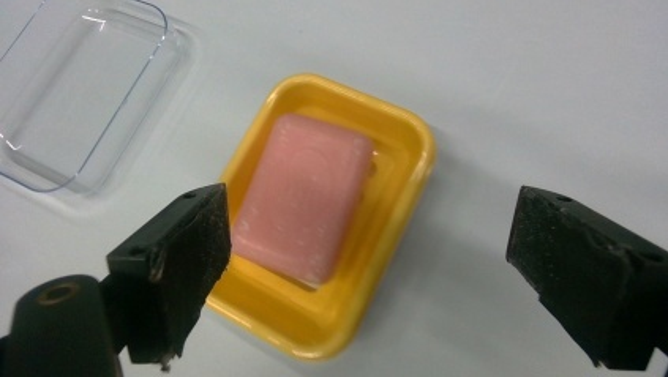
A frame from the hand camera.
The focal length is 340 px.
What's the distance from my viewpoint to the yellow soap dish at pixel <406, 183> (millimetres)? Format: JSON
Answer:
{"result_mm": 164}
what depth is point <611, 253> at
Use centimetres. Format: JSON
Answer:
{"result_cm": 6.5}
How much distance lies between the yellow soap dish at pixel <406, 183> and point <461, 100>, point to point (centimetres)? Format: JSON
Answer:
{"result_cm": 8.3}
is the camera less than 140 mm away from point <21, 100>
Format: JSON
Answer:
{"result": false}
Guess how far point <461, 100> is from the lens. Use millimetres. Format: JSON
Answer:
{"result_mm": 211}
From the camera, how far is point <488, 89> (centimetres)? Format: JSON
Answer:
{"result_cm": 21.1}
